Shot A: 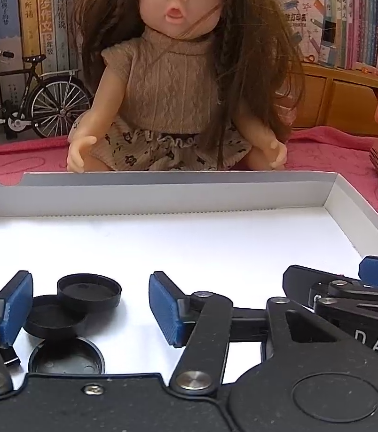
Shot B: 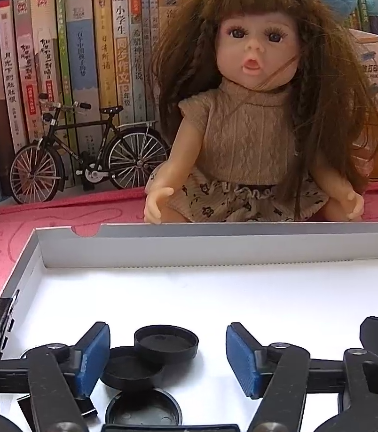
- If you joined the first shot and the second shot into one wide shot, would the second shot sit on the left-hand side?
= yes
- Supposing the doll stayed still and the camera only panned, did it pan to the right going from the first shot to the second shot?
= no
